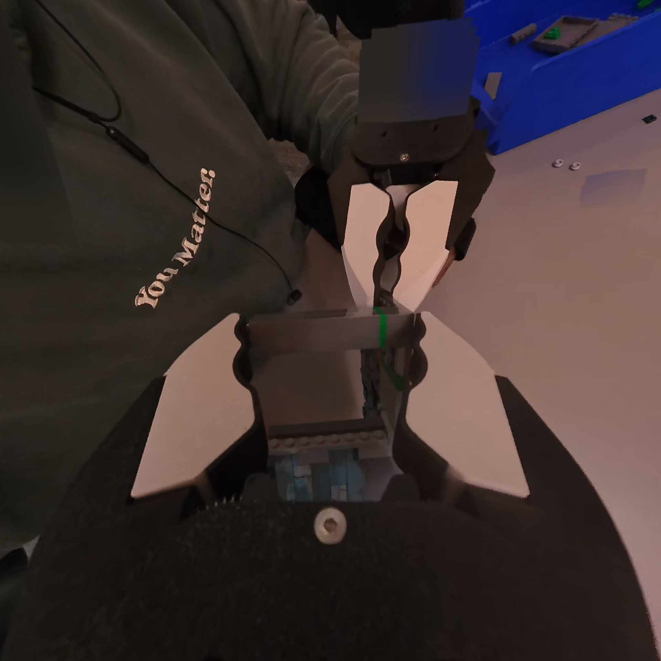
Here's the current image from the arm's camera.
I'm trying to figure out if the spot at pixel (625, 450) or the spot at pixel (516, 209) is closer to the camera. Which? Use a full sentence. Of the two, the spot at pixel (625, 450) and the spot at pixel (516, 209), the one nearest the camera is the spot at pixel (625, 450).
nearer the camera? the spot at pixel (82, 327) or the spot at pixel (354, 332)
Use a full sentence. Out of the spot at pixel (82, 327) and the spot at pixel (354, 332), closest to the camera is the spot at pixel (354, 332).
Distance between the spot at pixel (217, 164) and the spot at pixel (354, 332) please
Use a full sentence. A string stretched from the spot at pixel (217, 164) to the spot at pixel (354, 332) would measure 21.2 cm.
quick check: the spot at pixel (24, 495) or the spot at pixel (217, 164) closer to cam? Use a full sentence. The spot at pixel (24, 495) and the spot at pixel (217, 164) differ in depth, and the closer of them is the spot at pixel (24, 495).
